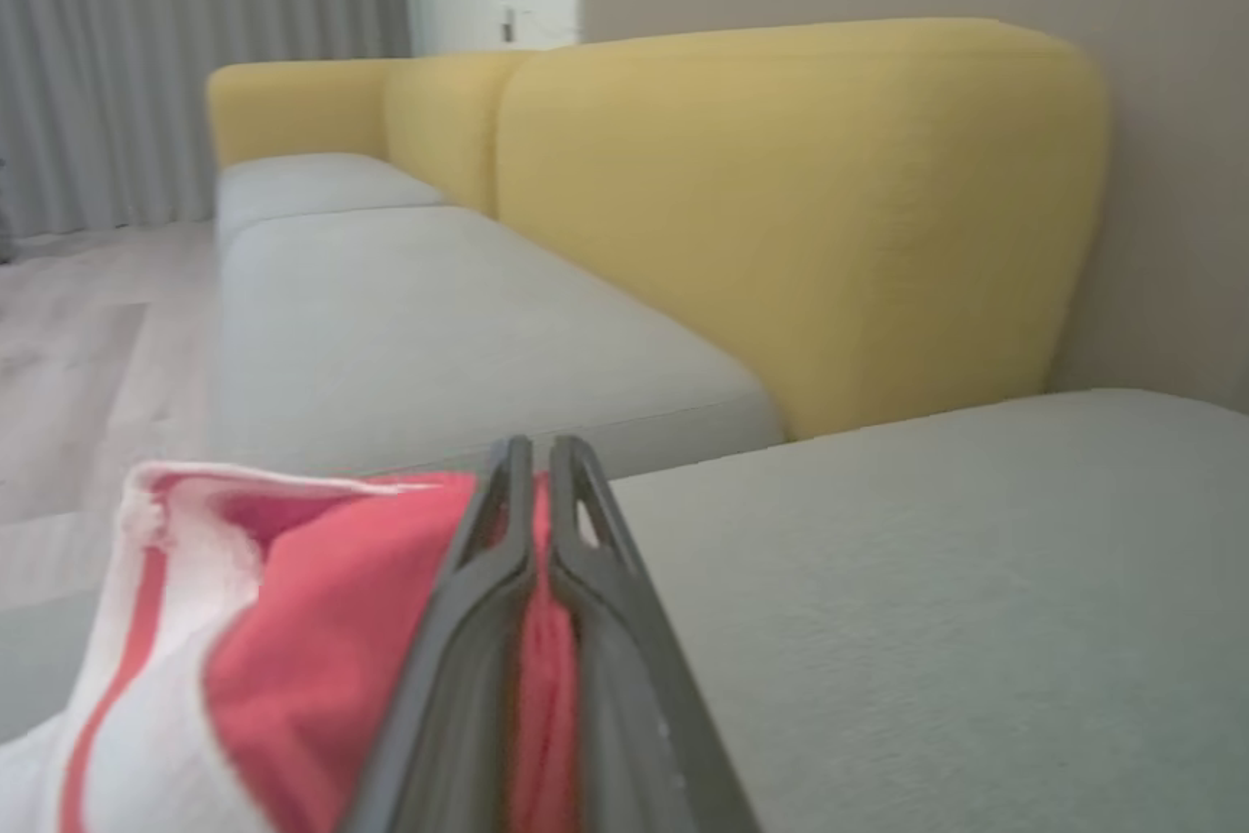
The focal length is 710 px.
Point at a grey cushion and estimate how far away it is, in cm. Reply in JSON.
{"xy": [424, 339], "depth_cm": 77.6}
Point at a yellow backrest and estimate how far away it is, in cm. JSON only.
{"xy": [821, 182], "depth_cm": 70.2}
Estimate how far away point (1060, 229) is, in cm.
70.0
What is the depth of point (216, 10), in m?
3.101
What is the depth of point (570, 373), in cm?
71.0
